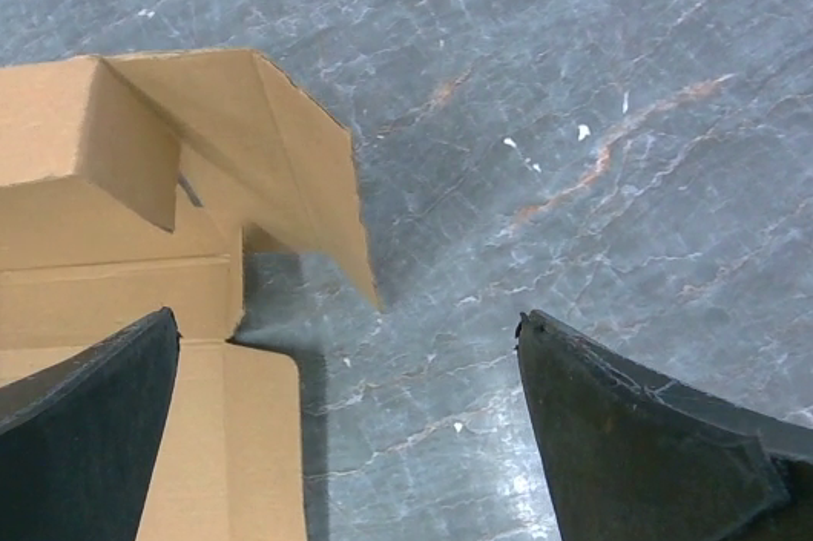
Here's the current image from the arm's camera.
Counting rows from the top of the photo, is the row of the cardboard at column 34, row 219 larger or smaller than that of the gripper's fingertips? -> smaller
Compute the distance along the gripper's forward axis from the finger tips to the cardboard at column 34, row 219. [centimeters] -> 15.5 centimeters
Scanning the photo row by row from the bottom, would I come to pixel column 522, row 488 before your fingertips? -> yes
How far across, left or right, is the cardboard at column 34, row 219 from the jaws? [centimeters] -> 18.2 centimeters left
